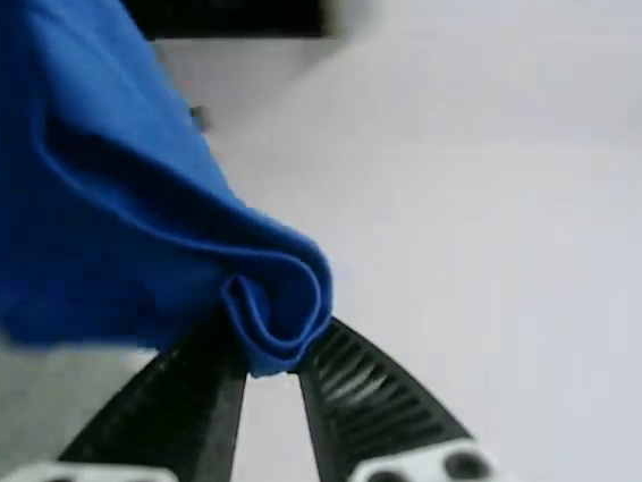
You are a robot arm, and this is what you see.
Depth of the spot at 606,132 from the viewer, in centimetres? 92.8 centimetres.
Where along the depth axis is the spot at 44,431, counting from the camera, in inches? 12.2 inches.
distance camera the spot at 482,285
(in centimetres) 80.6 centimetres.
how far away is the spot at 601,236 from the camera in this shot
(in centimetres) 81.1 centimetres.
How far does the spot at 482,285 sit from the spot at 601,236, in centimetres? 19.9 centimetres.
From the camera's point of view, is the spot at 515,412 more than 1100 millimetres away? No.
